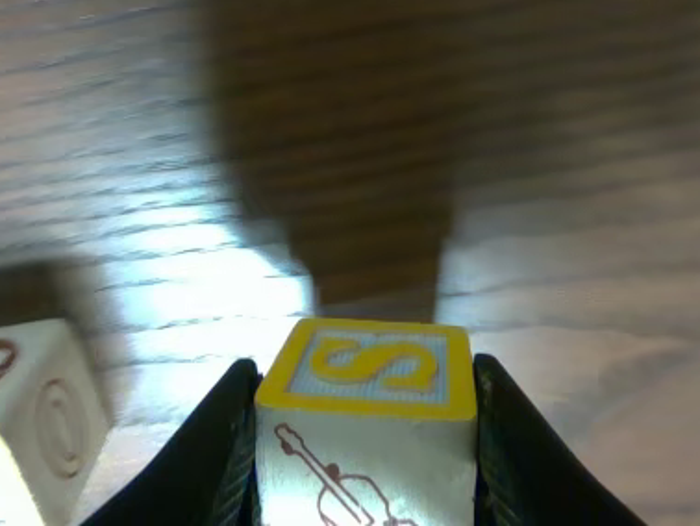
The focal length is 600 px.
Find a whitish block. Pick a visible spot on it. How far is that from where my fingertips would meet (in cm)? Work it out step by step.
Where the fingertips would meet: pixel (354, 410), depth ≈ 9.5 cm
Whitish block: pixel (367, 389), depth ≈ 8.1 cm
Forward = object depth - fingertip depth = 8.1 - 9.5 = -1.4 cm
Right of the fingertips ≈ 0.2 cm
Down from the fingertips ≈ -0.8 cm
Straight-line distance = √(forward² + right² + down²) = √((-1.4)² + 0.2² + (-0.8)²) = 1.6 cm
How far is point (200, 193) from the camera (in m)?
0.111
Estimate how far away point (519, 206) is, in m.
0.114
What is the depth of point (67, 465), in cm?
10.9
